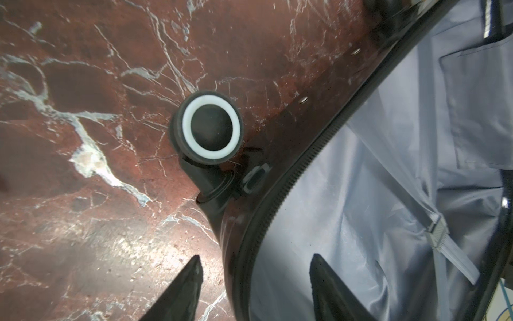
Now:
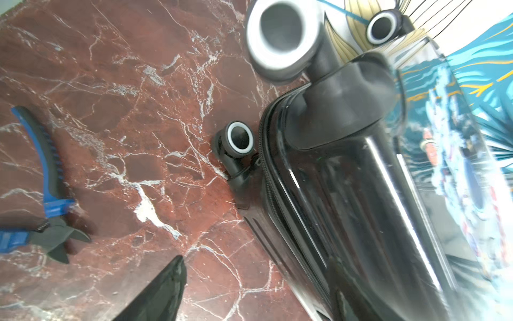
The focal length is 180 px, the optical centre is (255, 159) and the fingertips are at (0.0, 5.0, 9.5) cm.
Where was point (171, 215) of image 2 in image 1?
[134, 171]
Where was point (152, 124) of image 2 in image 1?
[95, 9]
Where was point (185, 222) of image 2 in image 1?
[158, 183]
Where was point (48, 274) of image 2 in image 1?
out of view
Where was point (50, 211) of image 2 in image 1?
out of view
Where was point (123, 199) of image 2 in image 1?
[47, 139]
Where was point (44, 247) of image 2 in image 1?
out of view
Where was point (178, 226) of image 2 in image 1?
[146, 188]
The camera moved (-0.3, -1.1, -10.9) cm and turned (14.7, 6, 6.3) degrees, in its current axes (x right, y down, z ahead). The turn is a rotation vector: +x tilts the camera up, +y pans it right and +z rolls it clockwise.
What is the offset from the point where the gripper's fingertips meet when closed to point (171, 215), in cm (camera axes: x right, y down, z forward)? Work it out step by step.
Same point in image 1: (134, 171)
Lens distortion: small
Corrected for the turn = (134, 171) rotated by (-14.7, -6, -6.3) degrees = (100, 239)
Disparity in x = 100 - 171 = -71 px
Pixels from centre = 100 - 255 = -155 px
Depth = (focal length * move right - pixels from centre * move ahead) / disparity = (180 * (-0.3) - (-155) * (-10.9)) / (-71) = (-54 - 1689.5) / (-71) = -1743.5 / (-71) = 24.6 cm
Right of the camera: about -11.5 cm
Down from the camera: about 7.1 cm
From the fingertips = (right, down, depth) - fingertips = (-11.5, 7.1, 24.6) - (0.0, 5.0, 9.5) = (-11.5, 2.1, 15.1) cm
Would the fingertips close on that exact spot? no
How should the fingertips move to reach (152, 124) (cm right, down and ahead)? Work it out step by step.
Same point in image 1: (95, 9)
Lens distortion: small
Corrected for the turn = (95, 9) rotated by (-14.7, -6, -6.3) degrees = (74, 81)
Disparity in x = 74 - 152 = -78 px
Pixels from centre = 74 - 255 = -181 px
Depth = (focal length * move right - pixels from centre * move ahead) / disparity = (180 * (-0.3) - (-181) * (-10.9)) / (-78) = (-54 - 1972.9) / (-78) = -2026.9 / (-78) = 26.0 cm
Right of the camera: about -15.0 cm
Down from the camera: about -4.7 cm
From the fingertips = (right, down, depth) - fingertips = (-15.0, -4.7, 26.0) - (0.0, 5.0, 9.5) = (-15.0, -9.7, 16.5) cm
Would the fingertips close on that exact spot? no
